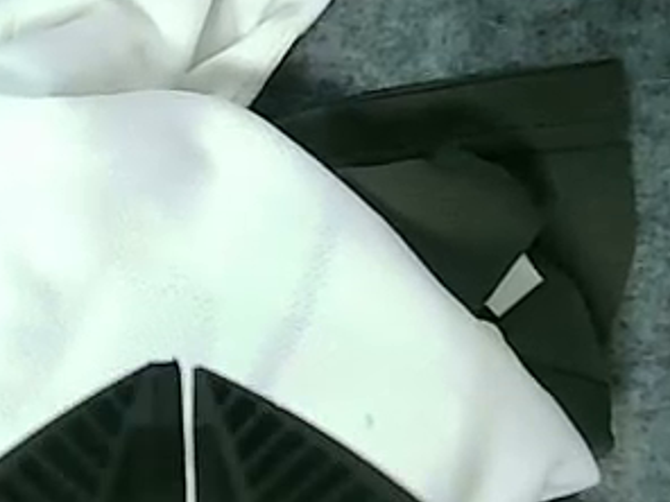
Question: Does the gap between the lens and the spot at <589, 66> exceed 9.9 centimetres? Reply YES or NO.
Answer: YES.

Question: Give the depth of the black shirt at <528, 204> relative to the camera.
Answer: About 22.7 centimetres.

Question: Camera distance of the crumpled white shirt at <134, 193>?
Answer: That's 20.9 centimetres.

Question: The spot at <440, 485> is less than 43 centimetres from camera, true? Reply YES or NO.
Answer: YES.

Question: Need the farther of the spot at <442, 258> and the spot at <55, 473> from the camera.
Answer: Farther: the spot at <442, 258>

